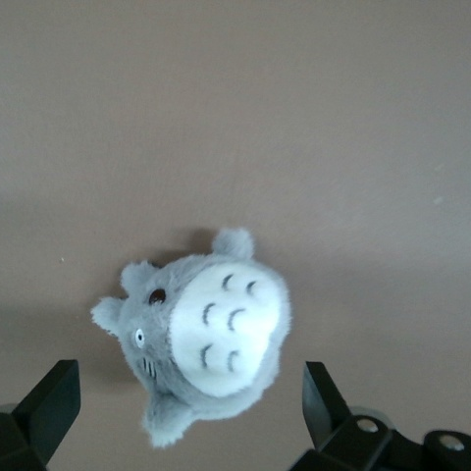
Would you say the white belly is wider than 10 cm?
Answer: no
